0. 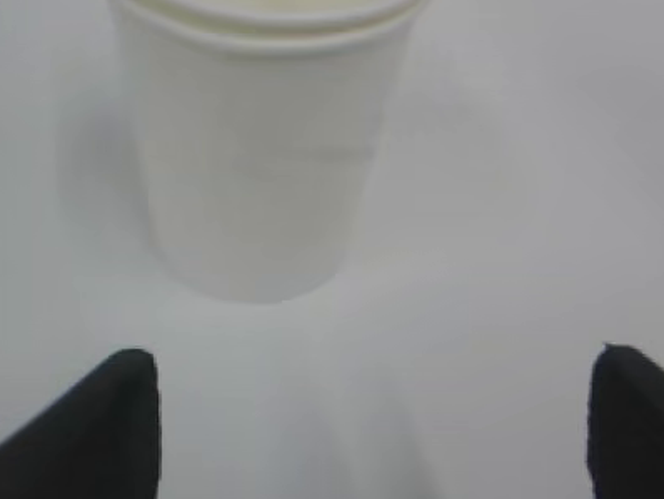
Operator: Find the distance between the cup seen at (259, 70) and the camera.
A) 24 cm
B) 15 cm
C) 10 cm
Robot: B
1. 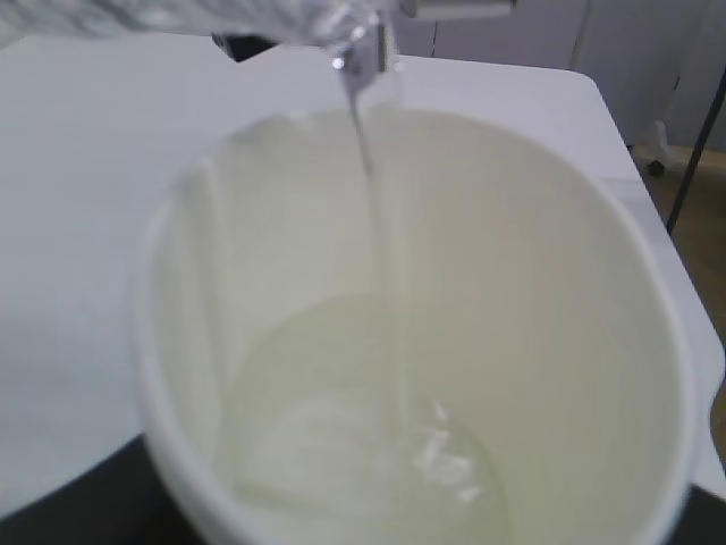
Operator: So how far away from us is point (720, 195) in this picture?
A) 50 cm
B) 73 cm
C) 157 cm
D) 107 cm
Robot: C
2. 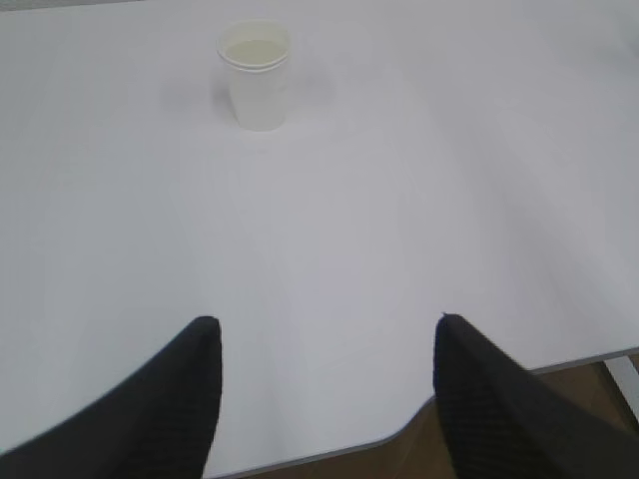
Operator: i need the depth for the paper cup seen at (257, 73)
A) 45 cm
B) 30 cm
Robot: A
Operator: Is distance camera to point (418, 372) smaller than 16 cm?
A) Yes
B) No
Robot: B
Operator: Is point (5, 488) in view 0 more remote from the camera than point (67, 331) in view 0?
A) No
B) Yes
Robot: A
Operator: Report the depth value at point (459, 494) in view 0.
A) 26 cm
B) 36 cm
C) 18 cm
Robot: C
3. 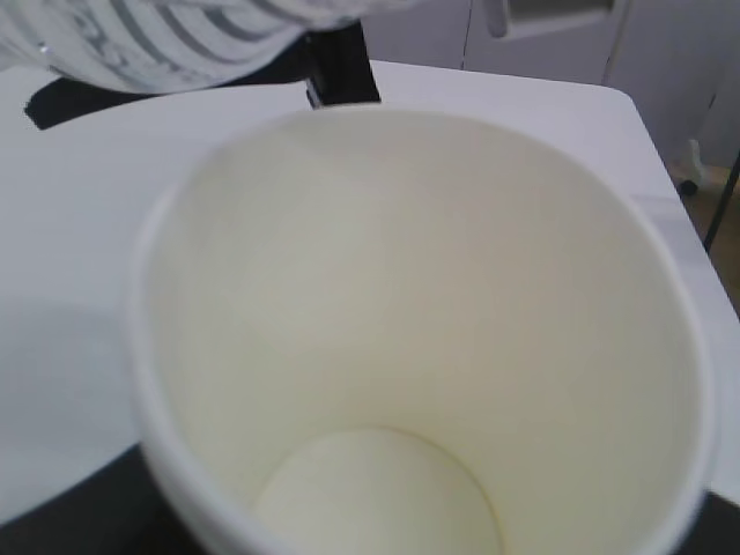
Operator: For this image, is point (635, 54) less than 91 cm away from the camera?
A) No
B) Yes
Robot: A
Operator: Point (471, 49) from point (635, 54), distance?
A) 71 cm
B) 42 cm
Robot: B
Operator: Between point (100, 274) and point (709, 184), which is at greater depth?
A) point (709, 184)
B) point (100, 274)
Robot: A
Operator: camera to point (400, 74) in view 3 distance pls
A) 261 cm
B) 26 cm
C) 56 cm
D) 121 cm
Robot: C
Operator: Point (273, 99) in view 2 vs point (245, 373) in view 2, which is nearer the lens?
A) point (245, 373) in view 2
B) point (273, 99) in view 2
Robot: A
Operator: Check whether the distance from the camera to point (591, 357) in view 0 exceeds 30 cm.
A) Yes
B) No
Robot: B
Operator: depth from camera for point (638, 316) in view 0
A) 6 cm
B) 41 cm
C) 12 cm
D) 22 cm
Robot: D
